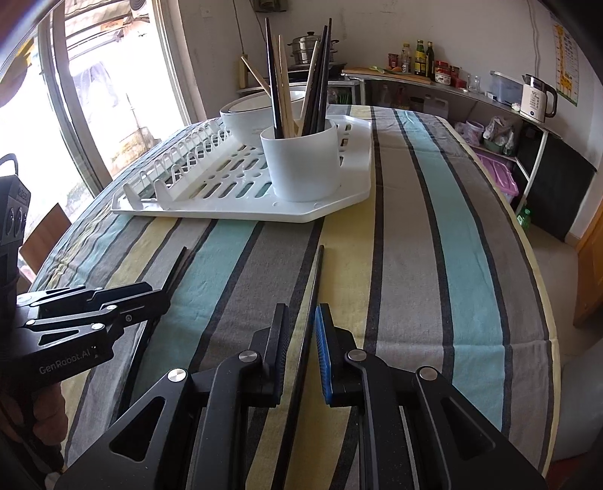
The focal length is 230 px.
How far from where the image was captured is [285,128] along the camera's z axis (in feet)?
0.647

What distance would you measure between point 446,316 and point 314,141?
0.512 ft

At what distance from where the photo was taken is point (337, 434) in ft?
0.305

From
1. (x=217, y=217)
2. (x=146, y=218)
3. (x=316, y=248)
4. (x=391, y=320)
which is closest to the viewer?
(x=391, y=320)

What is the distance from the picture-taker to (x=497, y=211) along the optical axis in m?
0.181

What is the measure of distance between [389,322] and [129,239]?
28.4cm

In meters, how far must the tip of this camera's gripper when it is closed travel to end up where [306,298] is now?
0.024

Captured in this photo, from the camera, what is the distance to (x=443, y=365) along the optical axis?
10.7 cm

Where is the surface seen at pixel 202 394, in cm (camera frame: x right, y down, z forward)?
(-3.2, 4.7, 6.2)

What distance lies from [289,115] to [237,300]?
0.567 feet

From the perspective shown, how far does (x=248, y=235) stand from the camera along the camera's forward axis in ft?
0.650

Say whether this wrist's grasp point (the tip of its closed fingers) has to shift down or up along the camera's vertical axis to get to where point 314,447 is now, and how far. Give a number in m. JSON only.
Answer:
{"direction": "down", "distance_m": 0.065}

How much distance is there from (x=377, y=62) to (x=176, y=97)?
120.8cm

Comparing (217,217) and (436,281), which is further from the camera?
(217,217)

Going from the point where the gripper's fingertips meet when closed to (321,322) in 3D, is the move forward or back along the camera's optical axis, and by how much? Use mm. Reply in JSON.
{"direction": "back", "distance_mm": 28}

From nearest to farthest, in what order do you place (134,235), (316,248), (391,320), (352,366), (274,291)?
(352,366)
(391,320)
(274,291)
(316,248)
(134,235)

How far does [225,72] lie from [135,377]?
1432 mm

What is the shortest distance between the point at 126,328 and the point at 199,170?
0.223 meters

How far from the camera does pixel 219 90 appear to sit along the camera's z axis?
1.006 meters

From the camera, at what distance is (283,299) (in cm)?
15.4

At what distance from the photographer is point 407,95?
3.421 ft

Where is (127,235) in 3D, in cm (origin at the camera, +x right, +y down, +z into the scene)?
(-21.6, -2.1, 23.2)

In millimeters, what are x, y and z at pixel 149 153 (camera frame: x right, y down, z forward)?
(-390, -257, 472)

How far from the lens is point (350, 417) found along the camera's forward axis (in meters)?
0.099

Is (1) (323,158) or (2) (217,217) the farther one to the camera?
(2) (217,217)

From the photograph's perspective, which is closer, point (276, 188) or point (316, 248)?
point (316, 248)

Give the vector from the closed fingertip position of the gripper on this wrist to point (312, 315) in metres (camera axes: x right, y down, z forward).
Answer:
(0.007, 0.003, 0.014)
